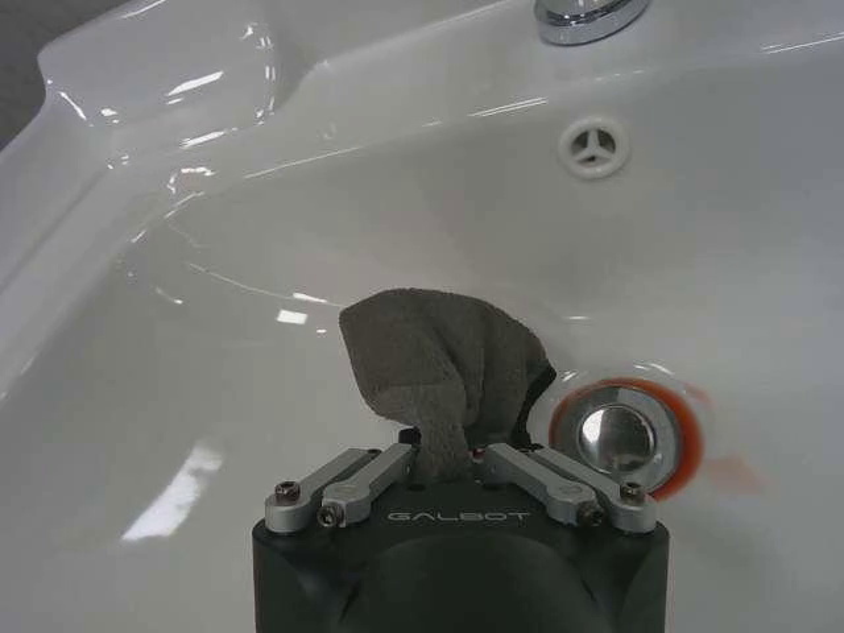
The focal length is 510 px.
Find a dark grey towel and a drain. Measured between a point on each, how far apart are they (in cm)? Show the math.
Dark grey towel: pixel (450, 368), depth ~ 18.9 cm
Drain: pixel (594, 148), depth ~ 20.9 cm
Offset across the image ~ 10.7 cm
Depth offset = 20.9 - 18.9 = 2.0 cm
Straight-line distance = sqrt(offset across the image**2 + depth offset**2) = sqrt(10.7**2 + 2.0**2) = 10.9 cm
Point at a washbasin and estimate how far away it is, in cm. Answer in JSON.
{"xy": [239, 170], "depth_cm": 29.3}
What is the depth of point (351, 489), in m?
0.129
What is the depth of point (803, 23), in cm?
17.3
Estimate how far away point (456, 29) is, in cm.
26.1
